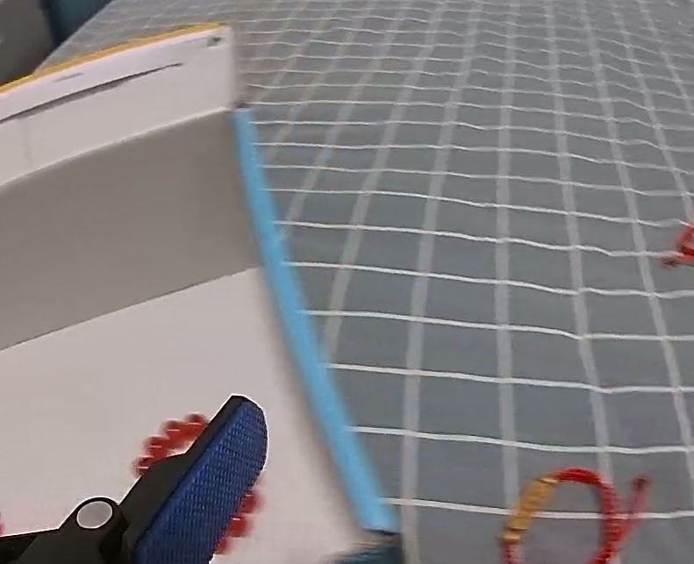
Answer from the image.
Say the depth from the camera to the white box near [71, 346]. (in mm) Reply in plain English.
The depth at the white box near [71, 346] is 329 mm.

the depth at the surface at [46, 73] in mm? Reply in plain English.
From the viewpoint of this photo, the surface at [46, 73] is 438 mm away.

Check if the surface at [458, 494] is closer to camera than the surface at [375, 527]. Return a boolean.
False

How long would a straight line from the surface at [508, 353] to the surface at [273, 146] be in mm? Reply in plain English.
The Euclidean distance from the surface at [508, 353] to the surface at [273, 146] measures 281 mm.

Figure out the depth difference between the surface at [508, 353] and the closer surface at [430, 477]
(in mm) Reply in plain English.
The surface at [508, 353] is more remote from the camera than the surface at [430, 477] by 41 mm.

